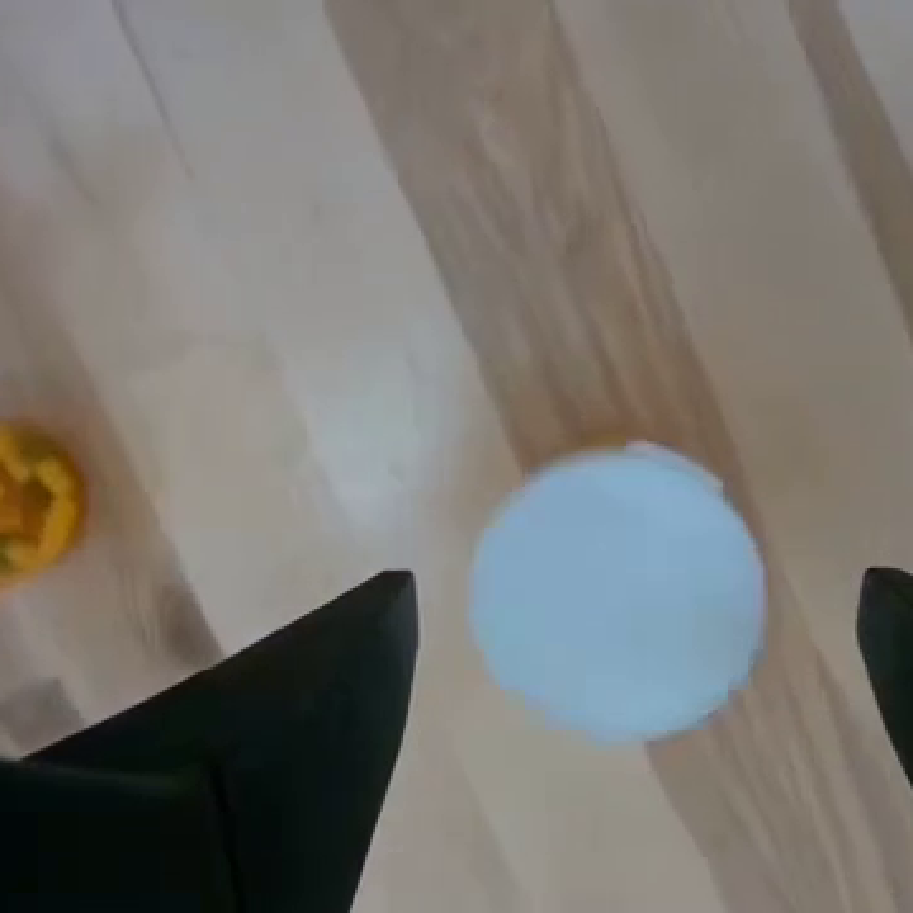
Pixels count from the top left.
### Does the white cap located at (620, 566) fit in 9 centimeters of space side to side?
Yes

